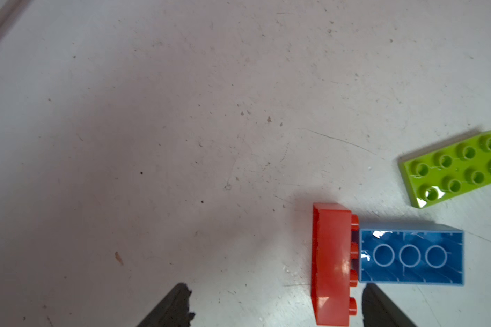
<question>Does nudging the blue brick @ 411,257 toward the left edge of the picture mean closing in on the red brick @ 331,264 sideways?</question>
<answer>Yes</answer>
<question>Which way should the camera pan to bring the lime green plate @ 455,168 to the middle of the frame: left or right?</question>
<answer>Right</answer>
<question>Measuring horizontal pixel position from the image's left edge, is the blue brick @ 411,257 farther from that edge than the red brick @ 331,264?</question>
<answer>Yes</answer>
